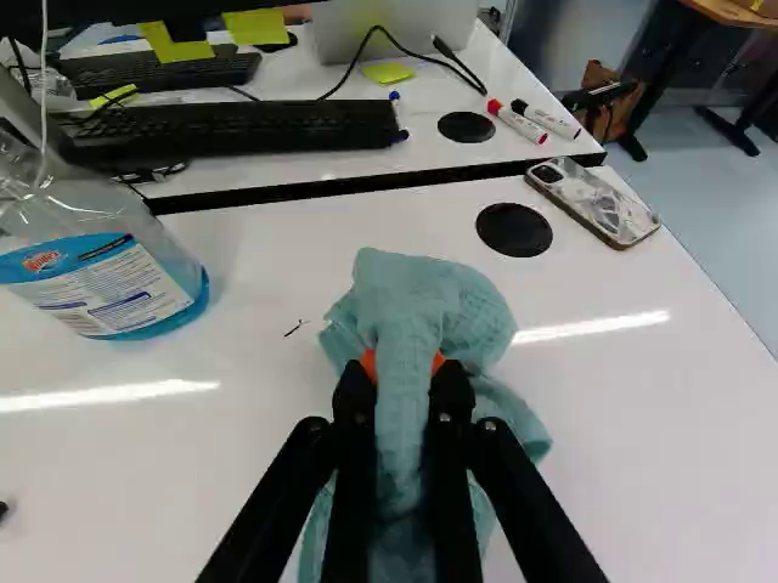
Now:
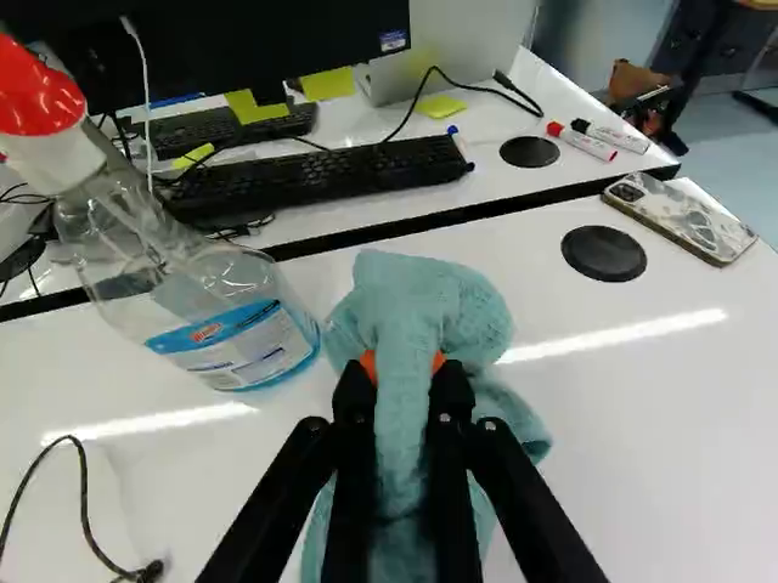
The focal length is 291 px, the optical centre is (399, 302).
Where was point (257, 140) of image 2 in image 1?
[188, 86]
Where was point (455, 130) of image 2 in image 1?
[396, 96]
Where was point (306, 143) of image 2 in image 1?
[239, 93]
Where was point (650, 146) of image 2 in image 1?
[581, 133]
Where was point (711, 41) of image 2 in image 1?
[679, 51]
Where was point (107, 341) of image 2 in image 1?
out of view
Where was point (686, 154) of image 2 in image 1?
[644, 161]
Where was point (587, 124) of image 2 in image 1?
[525, 105]
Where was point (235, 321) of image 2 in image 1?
[74, 251]
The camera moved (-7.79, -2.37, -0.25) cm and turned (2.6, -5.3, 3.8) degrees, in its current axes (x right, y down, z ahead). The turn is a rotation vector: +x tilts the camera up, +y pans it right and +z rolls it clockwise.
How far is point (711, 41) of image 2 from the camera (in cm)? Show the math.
Match in image 1: (679, 51)
Lens distortion: too large to triangulate
Depth ≈ 133.7 cm
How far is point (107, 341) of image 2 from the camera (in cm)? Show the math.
Match in image 1: out of view, so can't triangulate
Depth ≈ 32.5 cm
